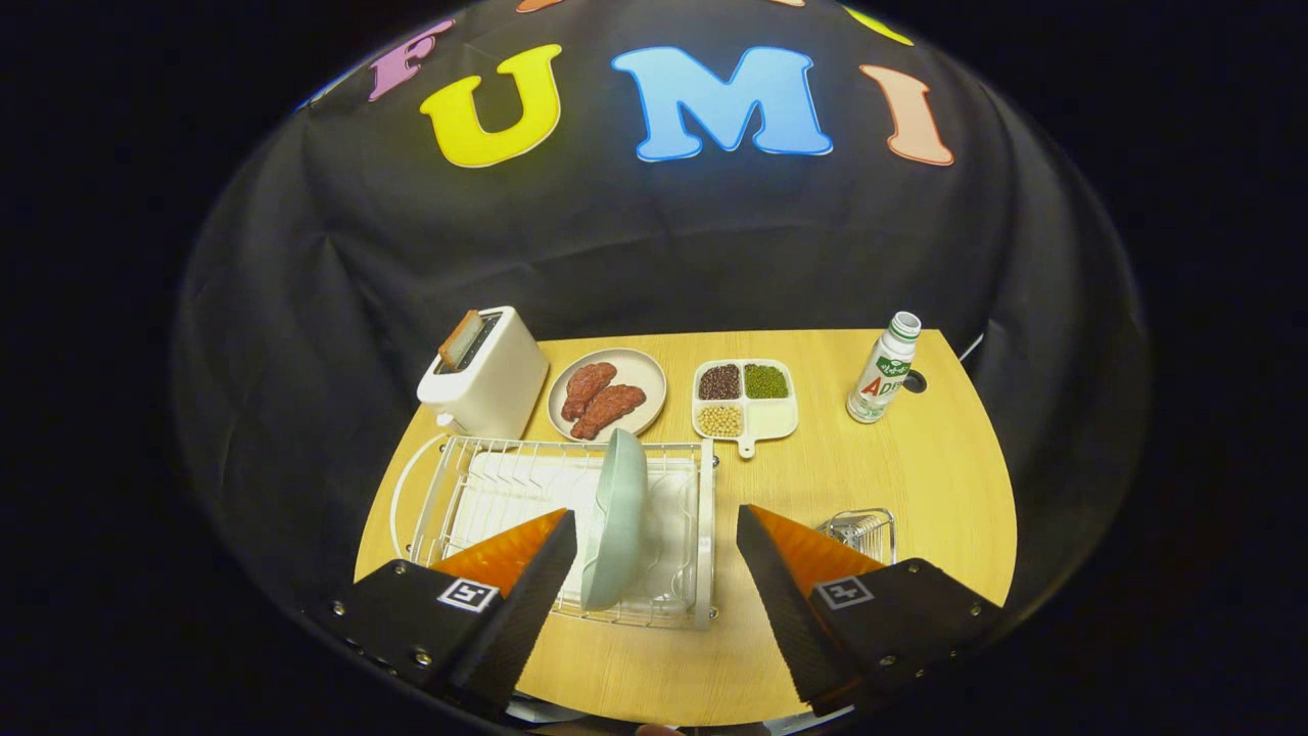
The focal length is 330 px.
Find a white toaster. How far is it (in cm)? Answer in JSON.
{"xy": [478, 392], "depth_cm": 41.8}
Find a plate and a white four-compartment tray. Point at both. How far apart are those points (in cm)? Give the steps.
Plate: pixel (638, 366), depth ≈ 57.7 cm
White four-compartment tray: pixel (774, 412), depth ≈ 46.5 cm
Difference across the image ≈ 21.9 cm
Depth difference = 57.7 - 46.5 = 11.2 cm
Distance = √(difference across the image² + depth difference²) = √(21.9² + 11.2²) = 24.6 cm
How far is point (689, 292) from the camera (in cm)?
65.1
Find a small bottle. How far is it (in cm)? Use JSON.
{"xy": [879, 384], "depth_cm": 37.0}
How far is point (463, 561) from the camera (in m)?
0.08
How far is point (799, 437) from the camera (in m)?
0.45
